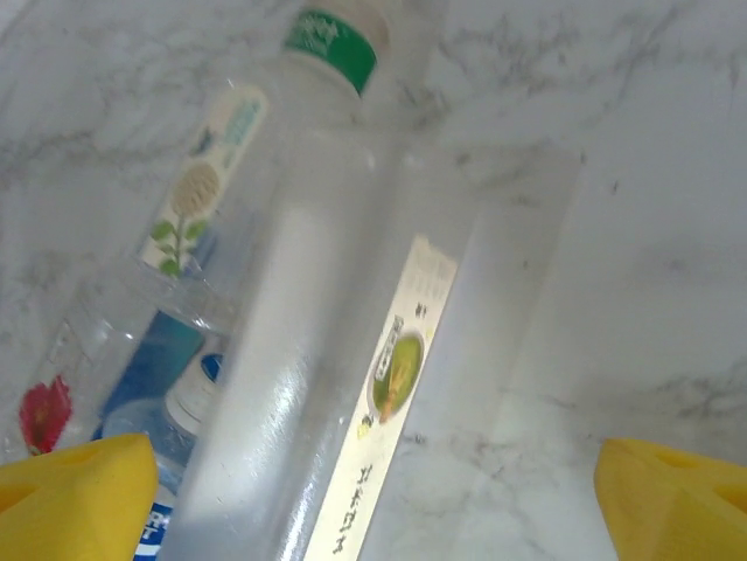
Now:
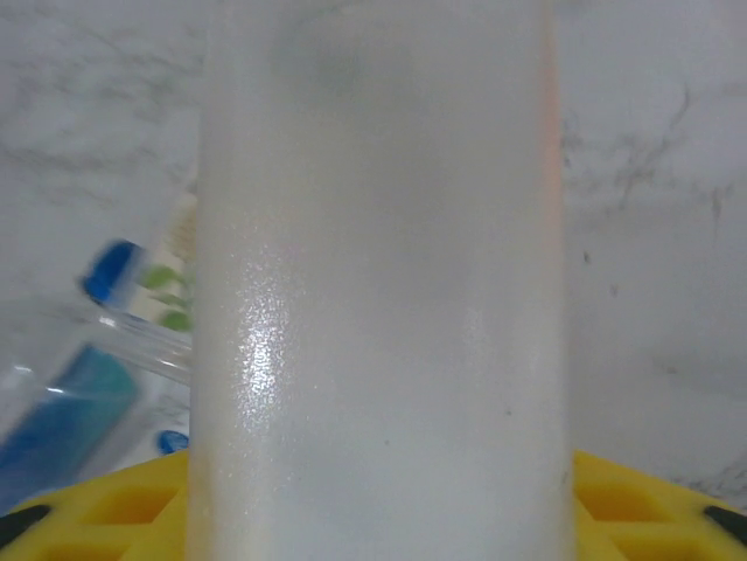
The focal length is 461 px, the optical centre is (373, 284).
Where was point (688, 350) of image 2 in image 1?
[696, 240]
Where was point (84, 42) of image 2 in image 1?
[143, 46]
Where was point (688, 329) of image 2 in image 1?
[696, 217]
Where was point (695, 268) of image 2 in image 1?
[706, 148]
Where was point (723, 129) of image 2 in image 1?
out of view
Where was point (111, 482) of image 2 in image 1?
on the gripper
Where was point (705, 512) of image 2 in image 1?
on the gripper
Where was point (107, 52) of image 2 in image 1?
[160, 50]
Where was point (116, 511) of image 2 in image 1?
on the gripper
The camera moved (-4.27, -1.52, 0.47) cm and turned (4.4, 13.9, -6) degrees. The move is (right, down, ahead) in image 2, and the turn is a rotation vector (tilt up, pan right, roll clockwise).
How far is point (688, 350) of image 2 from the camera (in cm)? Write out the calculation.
Same point in image 1: (696, 240)
Lens distortion: small
Corrected for the turn = (696, 240) rotated by (-4.4, -13.9, 6) degrees = (551, 303)
Shift in x = 551 − 688 = -137 px
Pixels from centre = 551 − 373 = 178 px
Depth = (focal length × move right − pixels from centre × move ahead) ÷ shift = (461 × (-4.27) − 178 × 0.47) ÷ (-137) = (-1968.47 − 83.66) ÷ (-137) = -2052.13 ÷ (-137) = 15.0 cm
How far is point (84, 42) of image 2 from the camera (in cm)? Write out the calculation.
Same point in image 1: (143, 46)
Lens distortion: small
Corrected for the turn = (143, 46) rotated by (-4.4, -13.9, 6) degrees = (25, 24)
Shift in x = 25 − 84 = -59 px
Pixels from centre = 25 − 373 = -348 px
Depth = (focal length × move right − pixels from centre × move ahead) ÷ shift = (461 × (-4.27) − (-348) × 0.47) ÷ (-59) = (-1968.47 − (-163.56)) ÷ (-59) = -1804.91 ÷ (-59) = 30.6 cm
